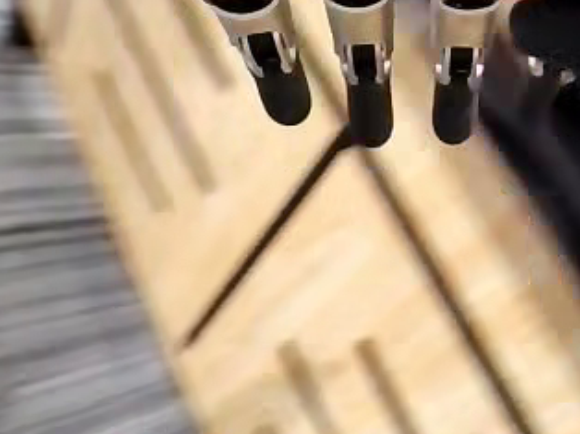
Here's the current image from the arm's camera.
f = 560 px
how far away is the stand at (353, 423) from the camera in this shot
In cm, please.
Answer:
~44.2 centimetres
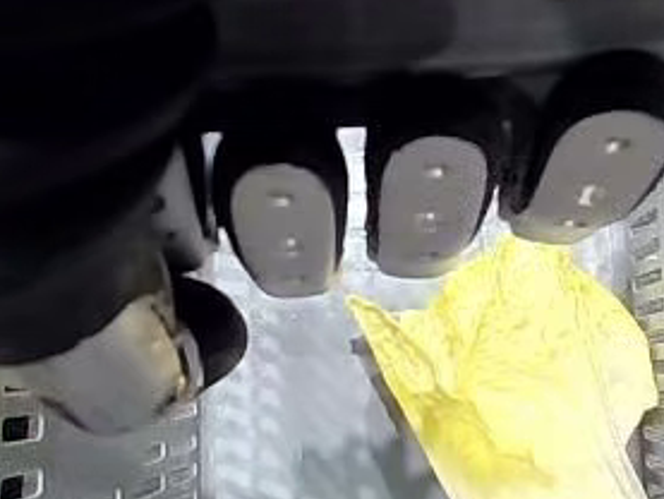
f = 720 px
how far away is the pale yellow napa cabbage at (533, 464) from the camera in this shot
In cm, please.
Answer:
~29.2 centimetres
